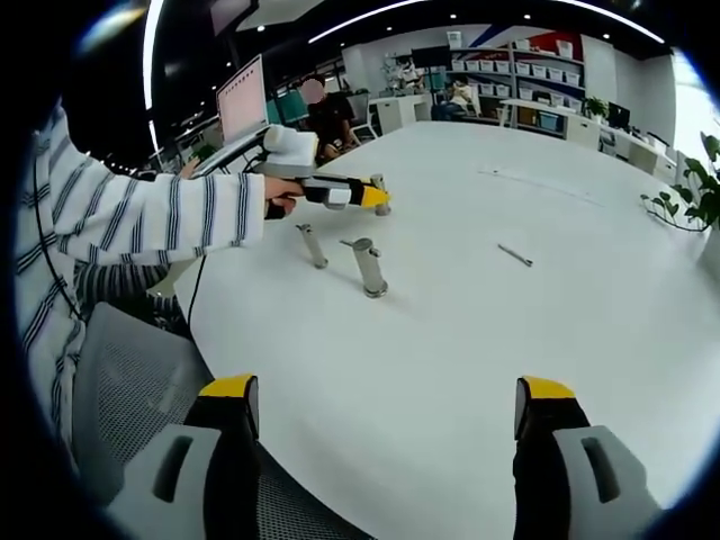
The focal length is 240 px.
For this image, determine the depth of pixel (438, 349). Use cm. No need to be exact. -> ~20 cm.
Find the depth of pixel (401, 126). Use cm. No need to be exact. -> ~292 cm.
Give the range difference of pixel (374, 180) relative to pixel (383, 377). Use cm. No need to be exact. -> ~14 cm.
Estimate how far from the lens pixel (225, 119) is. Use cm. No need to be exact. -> ~60 cm.
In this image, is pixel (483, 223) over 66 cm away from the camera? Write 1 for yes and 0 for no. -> 0
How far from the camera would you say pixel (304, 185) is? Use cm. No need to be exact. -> ~29 cm.
